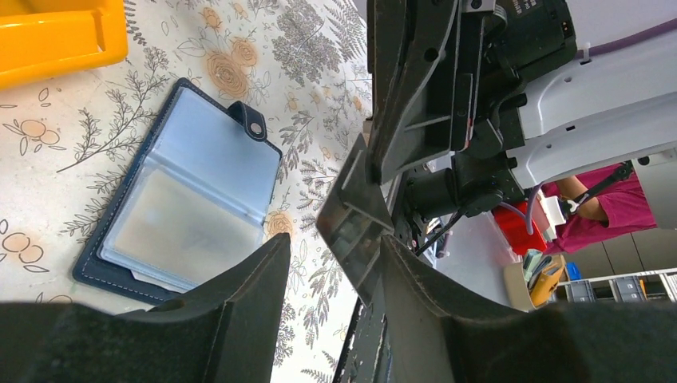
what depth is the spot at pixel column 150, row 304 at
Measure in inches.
7.7
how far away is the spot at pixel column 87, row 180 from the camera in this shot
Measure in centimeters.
19.1
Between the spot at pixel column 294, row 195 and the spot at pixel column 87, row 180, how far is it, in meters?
0.164
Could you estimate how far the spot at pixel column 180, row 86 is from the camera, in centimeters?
25.2
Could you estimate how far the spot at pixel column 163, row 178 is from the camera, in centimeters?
22.0
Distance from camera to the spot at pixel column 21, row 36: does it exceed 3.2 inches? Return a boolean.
True
